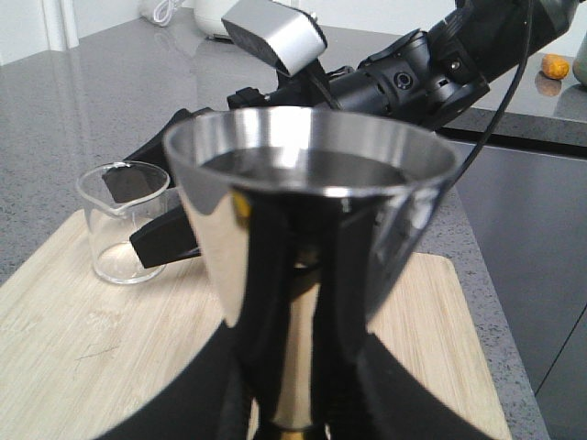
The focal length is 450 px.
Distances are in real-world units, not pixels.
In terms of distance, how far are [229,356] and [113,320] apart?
199 mm

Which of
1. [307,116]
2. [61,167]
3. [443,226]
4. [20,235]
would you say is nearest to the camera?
[307,116]

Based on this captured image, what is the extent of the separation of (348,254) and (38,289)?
0.263m

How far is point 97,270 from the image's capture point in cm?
27.8

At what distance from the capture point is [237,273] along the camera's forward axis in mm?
68

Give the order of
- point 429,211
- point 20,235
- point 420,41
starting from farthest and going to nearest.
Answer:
point 20,235
point 420,41
point 429,211

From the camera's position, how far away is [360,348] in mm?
81

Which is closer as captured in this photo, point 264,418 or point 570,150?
point 264,418

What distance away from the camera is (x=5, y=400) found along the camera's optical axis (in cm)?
20.6

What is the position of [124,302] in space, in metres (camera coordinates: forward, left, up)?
(0.264, 0.099, -0.058)

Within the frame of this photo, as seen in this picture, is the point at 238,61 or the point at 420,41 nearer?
the point at 420,41

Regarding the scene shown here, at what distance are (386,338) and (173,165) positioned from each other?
21.5 cm

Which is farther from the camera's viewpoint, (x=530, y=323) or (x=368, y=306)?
(x=530, y=323)

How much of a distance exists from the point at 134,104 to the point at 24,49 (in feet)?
0.897

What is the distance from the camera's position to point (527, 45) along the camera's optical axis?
0.287 meters

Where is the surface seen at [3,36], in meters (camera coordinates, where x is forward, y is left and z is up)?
(0.665, 0.424, 0.241)

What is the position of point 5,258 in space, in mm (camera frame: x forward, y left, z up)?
(313, 198, -39)

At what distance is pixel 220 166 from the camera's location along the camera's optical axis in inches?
3.72

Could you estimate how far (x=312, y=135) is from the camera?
11.2cm

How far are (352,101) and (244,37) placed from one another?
0.081 m

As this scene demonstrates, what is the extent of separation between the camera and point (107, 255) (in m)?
0.269

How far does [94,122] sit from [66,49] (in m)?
0.347

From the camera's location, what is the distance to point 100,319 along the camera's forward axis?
0.825 feet
